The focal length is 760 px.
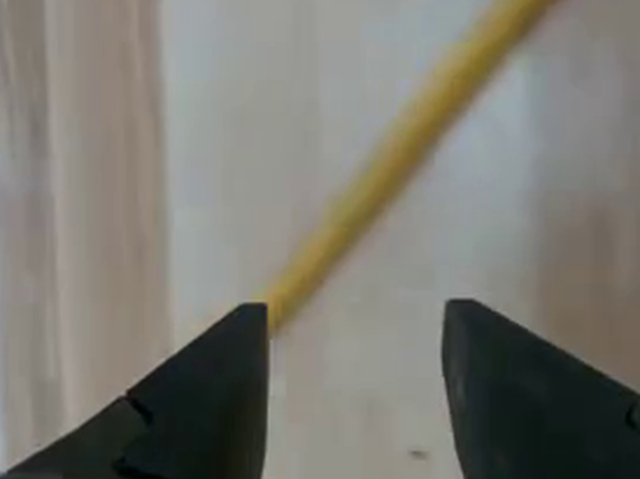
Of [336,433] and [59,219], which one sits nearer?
[336,433]

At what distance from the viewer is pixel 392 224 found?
0.157 m

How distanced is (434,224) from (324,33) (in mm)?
47

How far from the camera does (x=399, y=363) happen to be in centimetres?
16.2

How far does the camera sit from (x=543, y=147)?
0.457ft

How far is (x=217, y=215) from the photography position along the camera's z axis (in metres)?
0.182

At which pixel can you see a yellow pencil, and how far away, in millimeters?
(459,75), 145 millimeters

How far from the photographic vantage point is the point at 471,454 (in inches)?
3.74

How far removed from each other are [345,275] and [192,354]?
8.2 cm

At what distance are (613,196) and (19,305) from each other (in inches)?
6.84

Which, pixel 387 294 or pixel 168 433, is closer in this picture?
pixel 168 433

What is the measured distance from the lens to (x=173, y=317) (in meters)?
0.194

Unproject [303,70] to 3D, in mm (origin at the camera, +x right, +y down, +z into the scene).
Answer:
(-4, -37, 164)

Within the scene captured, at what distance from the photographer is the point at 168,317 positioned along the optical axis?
195 mm

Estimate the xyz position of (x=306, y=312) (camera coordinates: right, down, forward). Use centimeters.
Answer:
(-0.3, 1.6, 17.2)

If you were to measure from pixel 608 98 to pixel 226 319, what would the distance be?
3.13 inches

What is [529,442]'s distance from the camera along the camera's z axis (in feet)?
0.253

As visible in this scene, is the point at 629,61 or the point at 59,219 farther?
the point at 59,219
